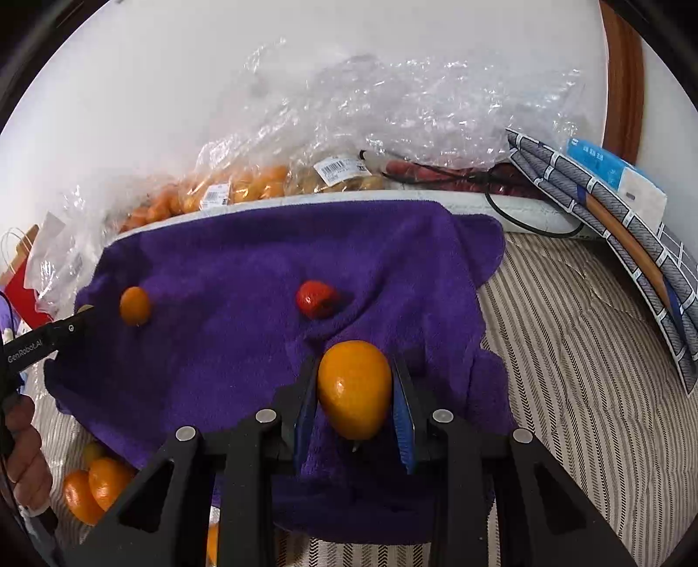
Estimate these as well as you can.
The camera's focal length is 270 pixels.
(1) Suppose the small red fruit located at (316, 298) is dragged straight away from the orange fruit located at (134, 305). Which way does it move in the camera's view, left or right?
Solution: right
(2) Would a gripper moving from the striped bedcover located at (546, 286) to the orange fruit located at (134, 305) need to go rightward in the frame?
Solution: no
(3) Which direction, right or left from the camera's perspective, does the small red fruit located at (316, 298) travel if someone pushes it directly toward the striped bedcover located at (546, 286)?
Solution: right
